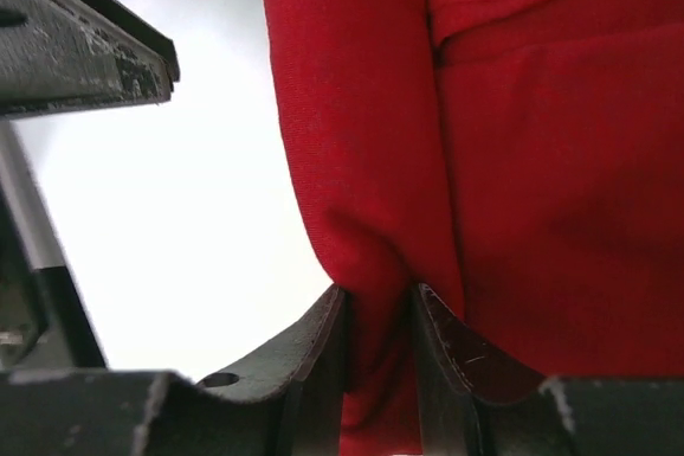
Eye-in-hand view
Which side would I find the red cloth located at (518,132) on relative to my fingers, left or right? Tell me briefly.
right
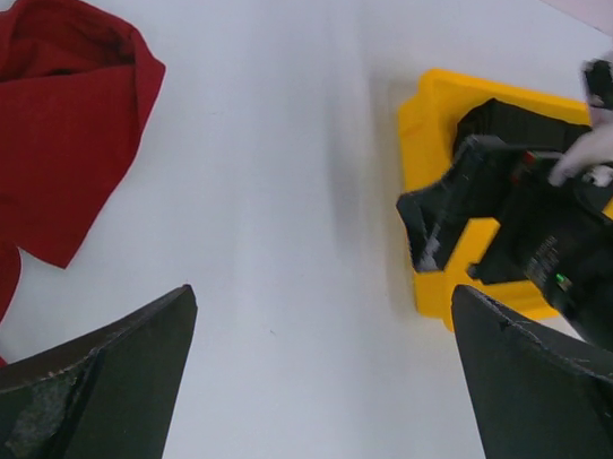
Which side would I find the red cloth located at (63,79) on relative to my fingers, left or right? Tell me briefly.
left
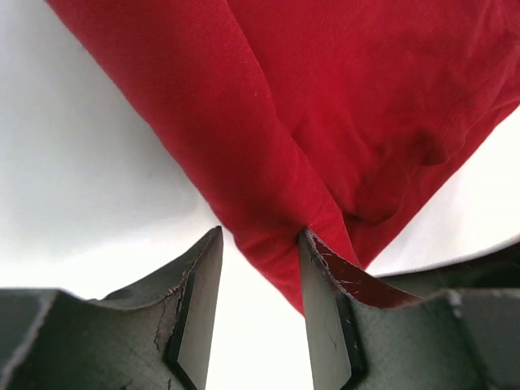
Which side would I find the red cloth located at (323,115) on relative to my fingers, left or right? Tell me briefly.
right
